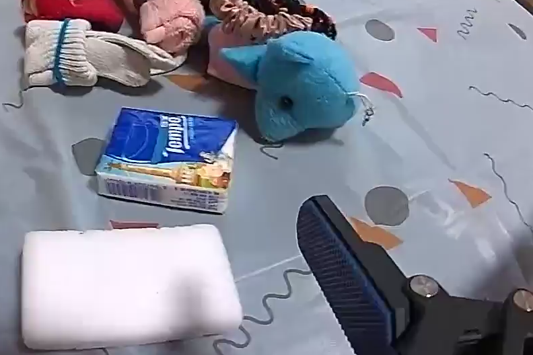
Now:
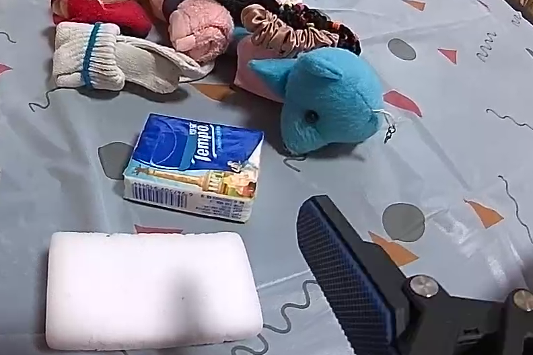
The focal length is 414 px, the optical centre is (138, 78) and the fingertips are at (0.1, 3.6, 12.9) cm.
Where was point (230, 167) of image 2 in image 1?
[203, 158]
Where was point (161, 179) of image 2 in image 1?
[134, 173]
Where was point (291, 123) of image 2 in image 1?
[265, 110]
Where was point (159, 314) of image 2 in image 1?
[137, 310]
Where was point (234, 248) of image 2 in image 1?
[211, 240]
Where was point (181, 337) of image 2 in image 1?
[159, 333]
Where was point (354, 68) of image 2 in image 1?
[326, 52]
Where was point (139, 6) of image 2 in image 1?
[110, 0]
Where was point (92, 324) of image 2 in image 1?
[69, 322]
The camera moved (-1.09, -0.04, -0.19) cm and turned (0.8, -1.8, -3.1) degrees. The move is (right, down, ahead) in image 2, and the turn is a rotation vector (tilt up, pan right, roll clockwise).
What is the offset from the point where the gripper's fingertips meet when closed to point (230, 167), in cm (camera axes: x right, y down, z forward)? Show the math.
In image 1: (203, 158)
Lens distortion: too large to triangulate
Depth by eye ≈ 21.9 cm
Right of the camera ≈ 5.0 cm
Down from the camera ≈ 4.9 cm
From the fingertips = (right, down, depth) - fingertips = (5.0, 4.9, 21.9) - (0.1, 3.6, 12.9) = (4.9, 1.3, 9.0) cm
If I closed now, would that point be between the fingertips? no
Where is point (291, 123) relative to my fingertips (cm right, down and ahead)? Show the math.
In image 1: (265, 110)
Lens distortion: too large to triangulate
Depth by eye ≈ 24.6 cm
Right of the camera ≈ 9.6 cm
Down from the camera ≈ 2.8 cm
From the fingertips = (right, down, depth) - fingertips = (9.6, 2.8, 24.6) - (0.1, 3.6, 12.9) = (9.5, -0.8, 11.7) cm
If I closed now, would that point be between the fingertips? no
